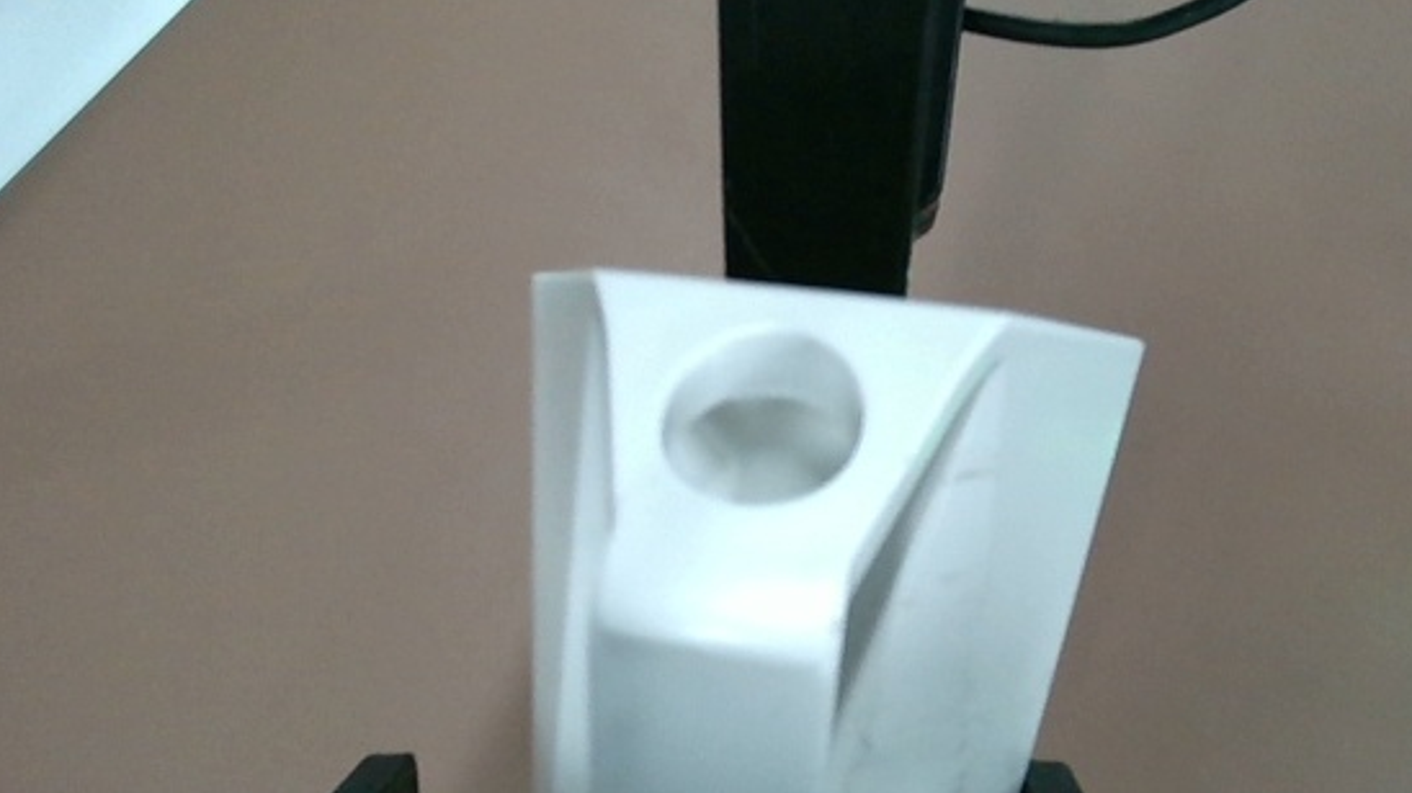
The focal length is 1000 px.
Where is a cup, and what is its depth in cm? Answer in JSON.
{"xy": [820, 688], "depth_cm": 10.1}
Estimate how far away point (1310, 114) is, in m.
0.731
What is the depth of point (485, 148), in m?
0.628
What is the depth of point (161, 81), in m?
0.613
